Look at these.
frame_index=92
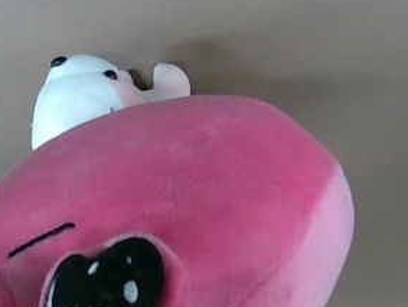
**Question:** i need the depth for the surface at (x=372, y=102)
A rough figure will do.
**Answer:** 510mm

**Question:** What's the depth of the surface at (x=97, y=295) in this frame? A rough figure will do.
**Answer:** 170mm

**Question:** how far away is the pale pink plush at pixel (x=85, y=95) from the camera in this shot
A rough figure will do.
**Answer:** 418mm

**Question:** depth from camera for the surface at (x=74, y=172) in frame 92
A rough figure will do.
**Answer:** 219mm

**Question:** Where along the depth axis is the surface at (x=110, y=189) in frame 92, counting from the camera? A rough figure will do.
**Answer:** 210mm

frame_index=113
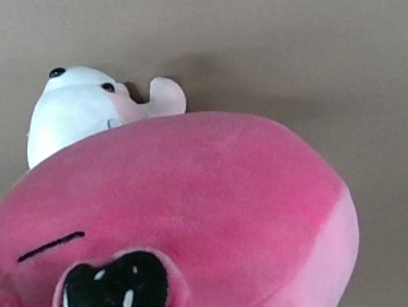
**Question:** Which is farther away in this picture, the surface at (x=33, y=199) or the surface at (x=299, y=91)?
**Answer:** the surface at (x=299, y=91)

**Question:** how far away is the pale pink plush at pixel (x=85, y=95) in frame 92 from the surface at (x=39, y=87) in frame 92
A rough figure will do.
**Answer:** 208mm

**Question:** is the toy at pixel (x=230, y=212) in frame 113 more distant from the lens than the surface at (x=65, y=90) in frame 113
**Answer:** no

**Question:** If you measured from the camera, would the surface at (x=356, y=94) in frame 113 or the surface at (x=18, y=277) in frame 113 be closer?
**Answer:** the surface at (x=18, y=277) in frame 113

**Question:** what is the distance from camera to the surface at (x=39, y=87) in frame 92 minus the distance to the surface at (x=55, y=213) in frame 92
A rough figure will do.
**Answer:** 392mm

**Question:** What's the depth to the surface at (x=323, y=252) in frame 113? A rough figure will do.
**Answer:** 189mm

